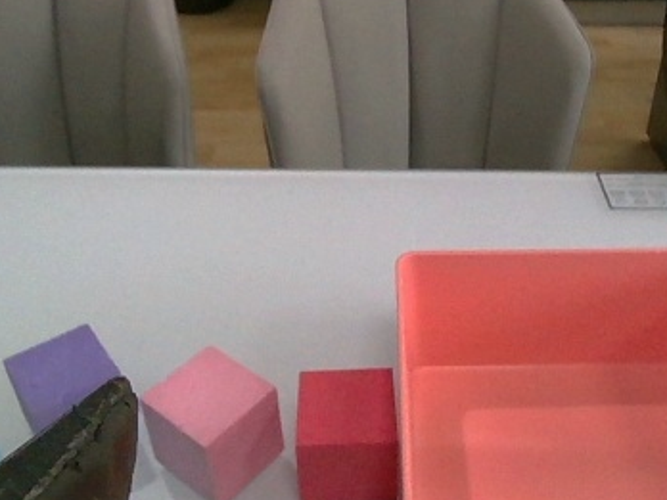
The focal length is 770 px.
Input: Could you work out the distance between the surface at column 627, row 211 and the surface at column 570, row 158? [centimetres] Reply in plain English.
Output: The estimated distance from the surface at column 570, row 158 to the surface at column 627, row 211 is 27.4 centimetres.
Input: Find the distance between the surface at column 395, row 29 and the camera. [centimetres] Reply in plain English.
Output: The distance from the camera to the surface at column 395, row 29 is 102.5 centimetres.
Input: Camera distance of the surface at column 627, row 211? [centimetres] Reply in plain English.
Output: Measured from the camera, the surface at column 627, row 211 is 78.2 centimetres away.
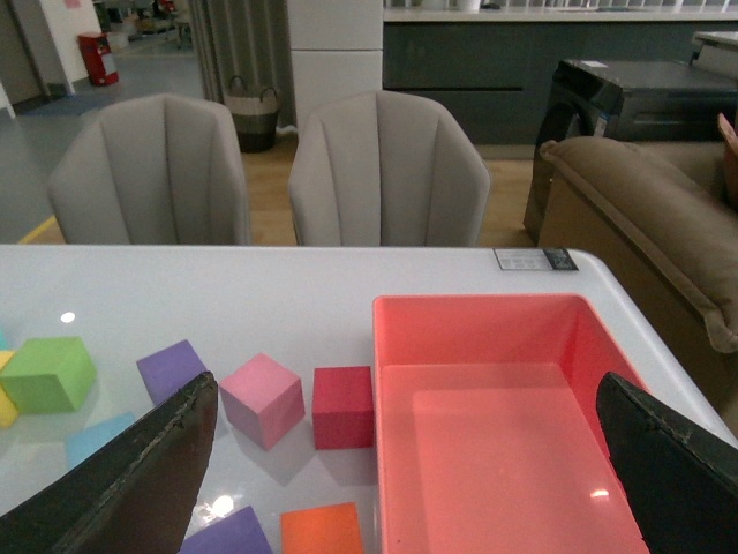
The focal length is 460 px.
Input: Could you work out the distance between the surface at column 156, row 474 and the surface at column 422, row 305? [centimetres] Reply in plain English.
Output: The estimated distance from the surface at column 422, row 305 to the surface at column 156, row 474 is 47.3 centimetres.
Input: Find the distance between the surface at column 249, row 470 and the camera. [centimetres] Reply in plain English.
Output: The distance from the camera to the surface at column 249, row 470 is 47.1 centimetres.
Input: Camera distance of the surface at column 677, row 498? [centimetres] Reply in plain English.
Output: Measured from the camera, the surface at column 677, row 498 is 7.7 centimetres away.
